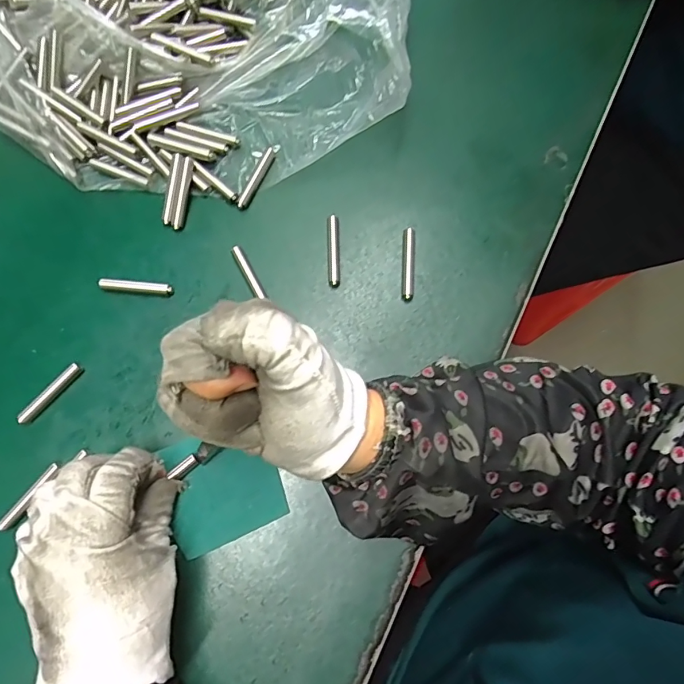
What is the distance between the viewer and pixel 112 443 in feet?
0.949

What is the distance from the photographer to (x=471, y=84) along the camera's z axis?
1.152 ft

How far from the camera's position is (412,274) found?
303mm

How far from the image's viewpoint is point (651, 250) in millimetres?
533

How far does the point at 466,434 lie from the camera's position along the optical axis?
217 mm

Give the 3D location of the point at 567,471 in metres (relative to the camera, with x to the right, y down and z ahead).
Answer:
(0.110, 0.063, 0.222)

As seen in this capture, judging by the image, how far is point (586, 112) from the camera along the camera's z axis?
0.335 meters

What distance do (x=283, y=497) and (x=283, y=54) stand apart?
31.3 centimetres

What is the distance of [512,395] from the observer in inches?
9.18

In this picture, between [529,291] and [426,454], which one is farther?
[529,291]

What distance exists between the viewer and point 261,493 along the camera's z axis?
0.278 meters

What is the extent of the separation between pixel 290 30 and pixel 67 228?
217 mm

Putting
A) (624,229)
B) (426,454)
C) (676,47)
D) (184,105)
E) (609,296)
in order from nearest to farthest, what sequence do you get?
(426,454)
(184,105)
(676,47)
(624,229)
(609,296)

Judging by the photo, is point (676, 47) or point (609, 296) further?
point (609, 296)

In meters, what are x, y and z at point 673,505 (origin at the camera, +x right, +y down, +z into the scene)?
(0.146, 0.072, 0.201)

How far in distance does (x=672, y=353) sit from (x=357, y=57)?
1190 mm

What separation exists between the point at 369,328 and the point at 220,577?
0.177 m

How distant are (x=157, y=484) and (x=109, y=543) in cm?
4.6

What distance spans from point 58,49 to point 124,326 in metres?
0.208

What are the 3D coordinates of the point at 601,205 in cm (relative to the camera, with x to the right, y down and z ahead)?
(28.5, -15.0, 50.2)

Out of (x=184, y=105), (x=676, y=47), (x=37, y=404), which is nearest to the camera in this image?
(x=37, y=404)

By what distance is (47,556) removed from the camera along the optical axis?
222mm

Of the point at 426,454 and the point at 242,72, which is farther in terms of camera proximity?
the point at 242,72
